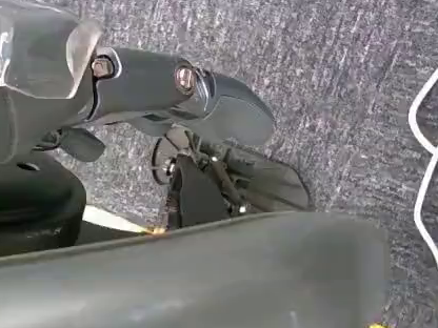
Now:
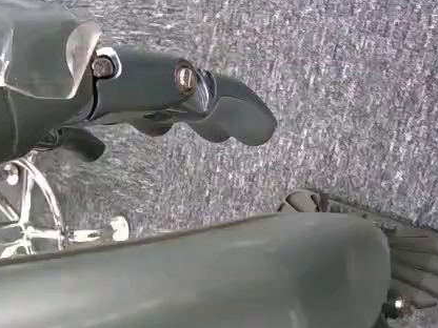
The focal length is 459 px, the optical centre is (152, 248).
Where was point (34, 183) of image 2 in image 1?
out of view
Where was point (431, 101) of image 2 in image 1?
[285, 51]
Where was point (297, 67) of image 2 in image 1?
[177, 10]
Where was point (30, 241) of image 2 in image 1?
out of view
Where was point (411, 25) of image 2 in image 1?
out of view
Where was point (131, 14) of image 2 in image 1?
out of view
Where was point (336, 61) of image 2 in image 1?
[211, 8]
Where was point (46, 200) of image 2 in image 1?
out of view
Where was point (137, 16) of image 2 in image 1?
out of view
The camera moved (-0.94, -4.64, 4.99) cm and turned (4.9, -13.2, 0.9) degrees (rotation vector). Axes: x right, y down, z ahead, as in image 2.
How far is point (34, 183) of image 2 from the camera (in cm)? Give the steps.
In image 1: out of view, so can't triangulate
Estimated depth ≈ 93.4 cm
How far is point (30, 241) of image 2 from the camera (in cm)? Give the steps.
In image 1: out of view, so can't triangulate
Estimated depth ≈ 92.8 cm
